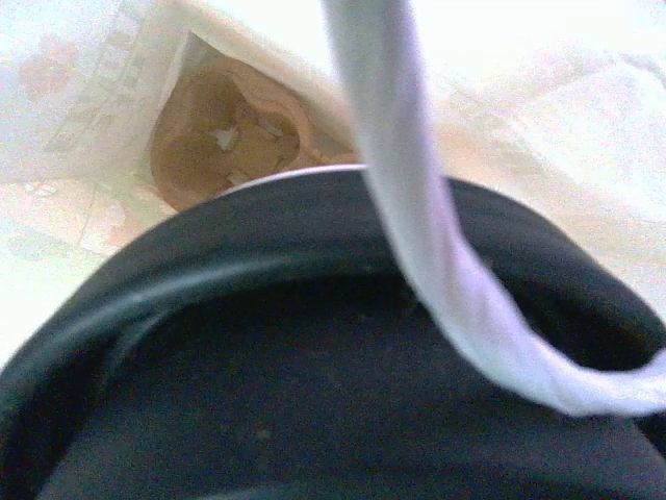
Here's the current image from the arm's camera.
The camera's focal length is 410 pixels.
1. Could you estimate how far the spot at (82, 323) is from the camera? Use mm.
Looking through the camera, the spot at (82, 323) is about 56 mm away.
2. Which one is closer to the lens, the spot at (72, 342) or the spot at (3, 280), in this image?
Of the spot at (72, 342) and the spot at (3, 280), the camera is closer to the spot at (72, 342).
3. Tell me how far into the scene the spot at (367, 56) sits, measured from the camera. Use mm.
The depth at the spot at (367, 56) is 140 mm.
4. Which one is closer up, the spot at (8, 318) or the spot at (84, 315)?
The spot at (8, 318) and the spot at (84, 315) differ in depth, and the closer of them is the spot at (84, 315).
